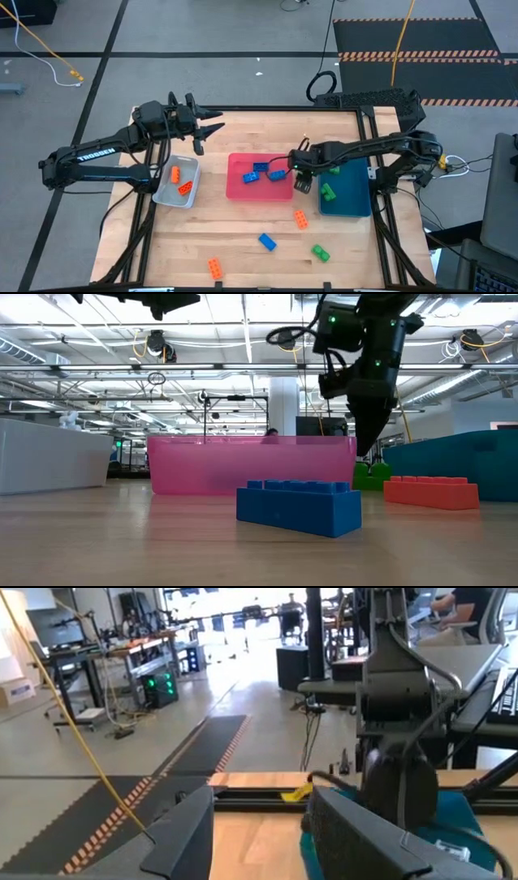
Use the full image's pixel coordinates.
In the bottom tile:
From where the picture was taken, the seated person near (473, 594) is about 3.5 m away.
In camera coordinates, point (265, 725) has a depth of 3.7 m.
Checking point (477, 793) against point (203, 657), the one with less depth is point (477, 793).
